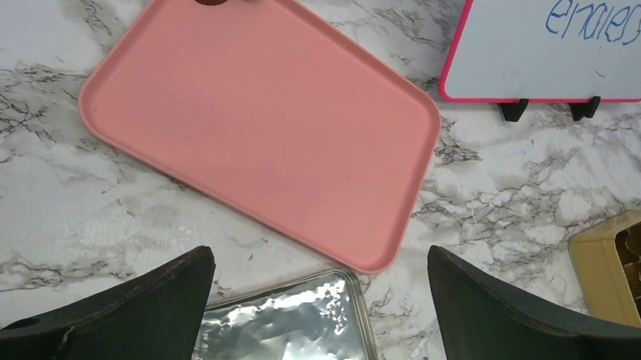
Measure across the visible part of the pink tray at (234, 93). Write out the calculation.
Actual size ≈ 31.0 cm
Edges: (126, 33), (420, 185)
Size in pixels = √((420 - 126)² + (185 - 33)²) = 331 px
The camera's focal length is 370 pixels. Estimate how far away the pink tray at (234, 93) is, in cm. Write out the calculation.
Depth = focal length · actual size / size in pixels = 370 · 31.0 / 331 = 34.7 cm
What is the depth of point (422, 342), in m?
0.376
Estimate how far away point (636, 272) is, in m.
0.463
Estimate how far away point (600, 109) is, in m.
0.577
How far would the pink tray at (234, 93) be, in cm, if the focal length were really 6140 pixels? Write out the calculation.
Depth = focal length · actual size / size in pixels = 6140 · 31.0 / 331 = 575.0 cm
